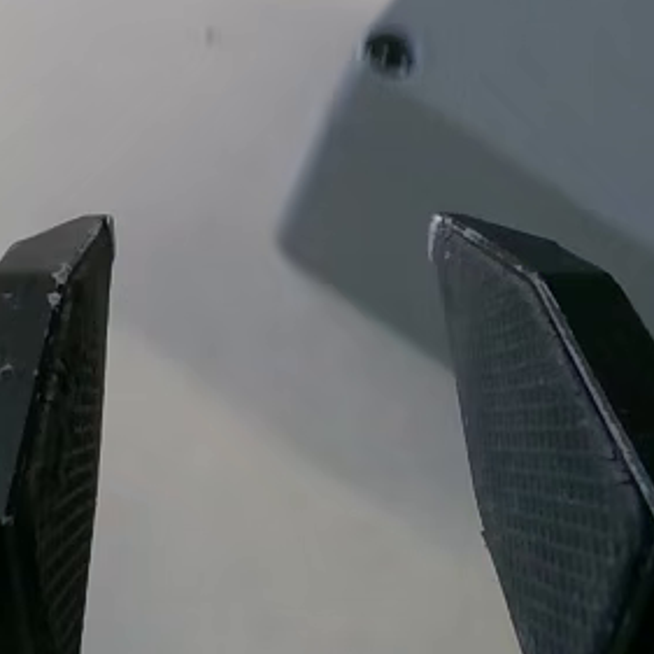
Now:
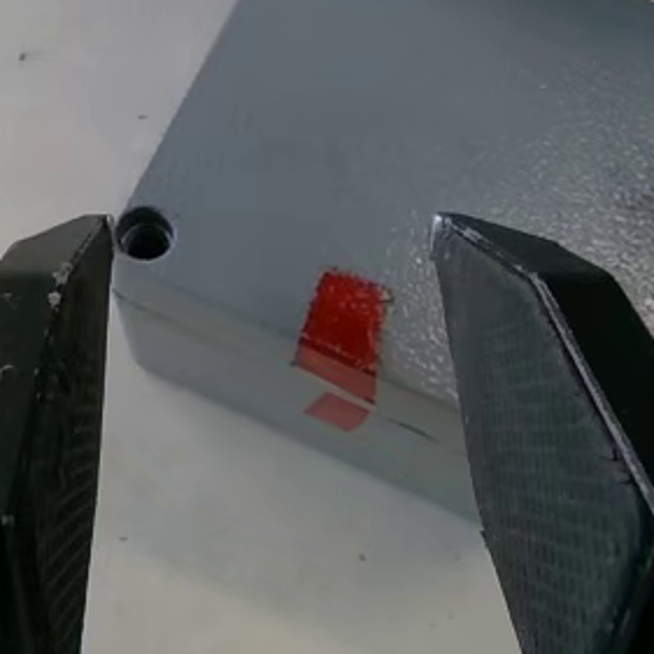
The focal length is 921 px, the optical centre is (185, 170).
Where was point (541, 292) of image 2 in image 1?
on the gripper
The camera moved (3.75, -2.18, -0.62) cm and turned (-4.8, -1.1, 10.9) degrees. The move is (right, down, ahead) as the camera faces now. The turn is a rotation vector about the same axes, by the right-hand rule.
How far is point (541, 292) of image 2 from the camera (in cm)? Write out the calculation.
In image 1: it moves with the camera, so can't triangulate
Depth ≈ 7.5 cm
